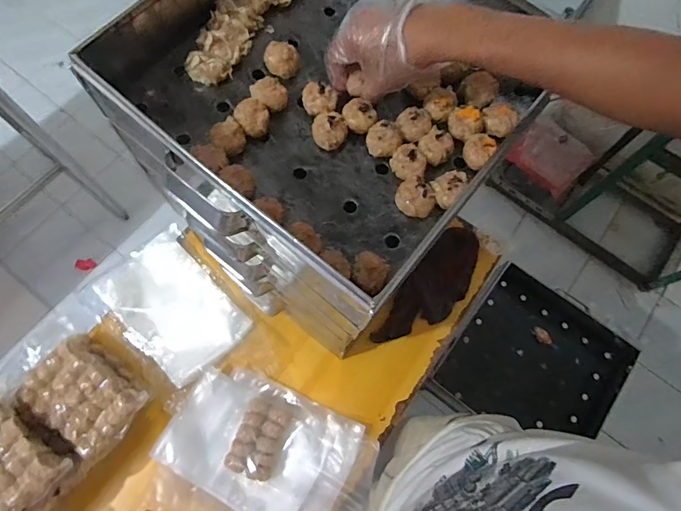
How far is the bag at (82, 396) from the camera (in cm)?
74.0
